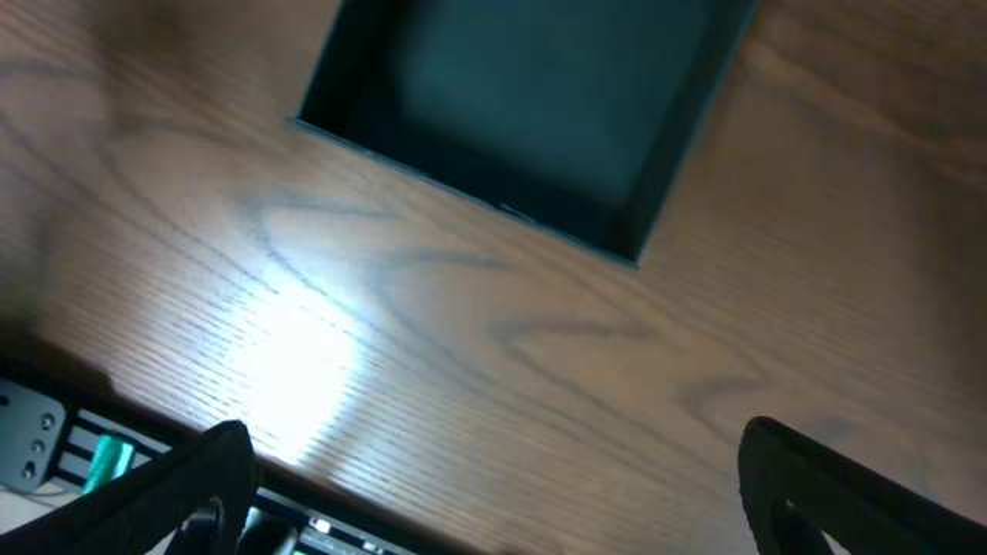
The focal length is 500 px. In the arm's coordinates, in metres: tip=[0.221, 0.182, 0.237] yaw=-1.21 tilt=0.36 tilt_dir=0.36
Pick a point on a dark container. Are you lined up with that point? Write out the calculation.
Dark container: pixel (529, 99)
Going straight down, the gripper lands at: (489, 300)
Error right in the picture ≈ 0.024 m
Error up in the picture ≈ 0.135 m
Picture right, in the arm's axes = (cos(yaw), sin(yaw)) = (cos(-1.21), sin(-1.21)) = (0.353, -0.936)
Picture up, in the arm's axes = (-sin(yaw), cos(yaw)) = (0.936, 0.353)
Move = error right × picture right + error up × picture up = 0.024 × (0.353, -0.936) + 0.135 × (0.936, 0.353) = (0.135, 0.025) m
New position = tip + move = (0.221, 0.182) + (0.135, 0.025) = (0.356, 0.207) m
Distance to move = √(0.135² + 0.025²) = 0.137 m
Lined up (within 0.02 m)? 0.137 ≥ 0.02, so no
